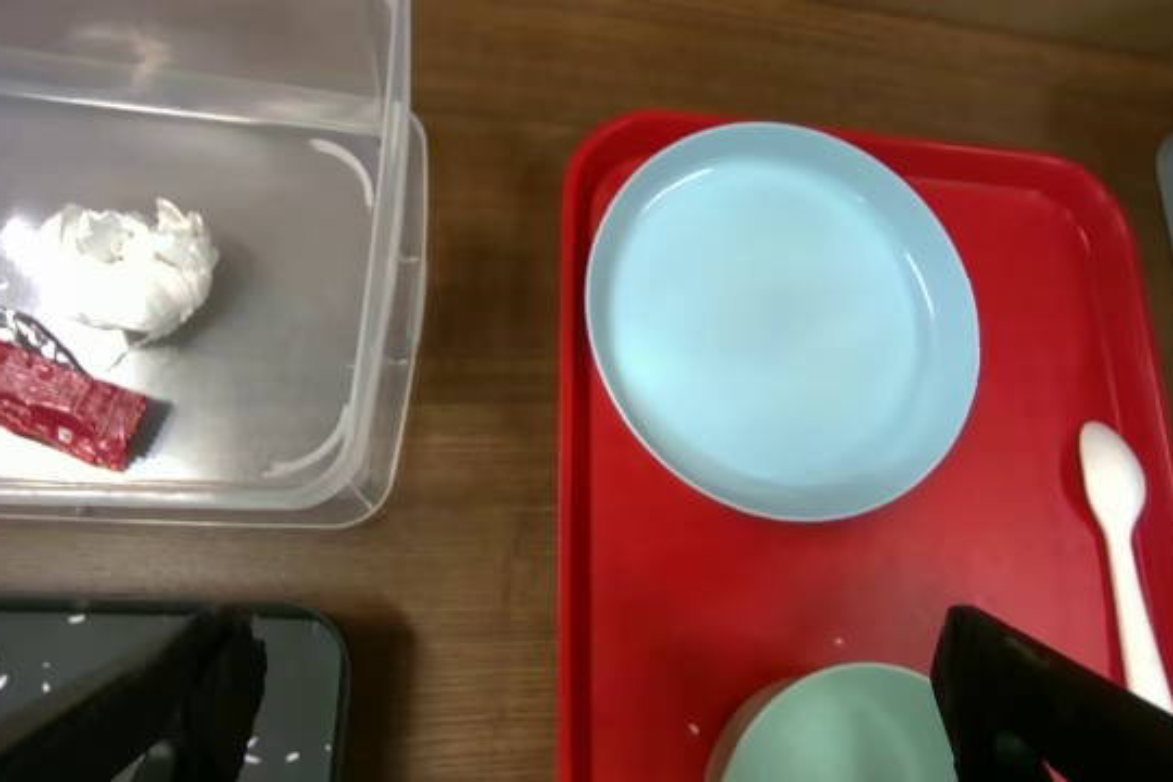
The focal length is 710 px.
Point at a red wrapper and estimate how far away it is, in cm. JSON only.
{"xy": [22, 389], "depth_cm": 25.8}
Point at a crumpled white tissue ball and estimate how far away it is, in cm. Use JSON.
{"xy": [116, 257], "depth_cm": 26.0}
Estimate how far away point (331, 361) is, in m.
0.297
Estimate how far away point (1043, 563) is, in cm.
33.1
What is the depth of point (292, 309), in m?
0.299
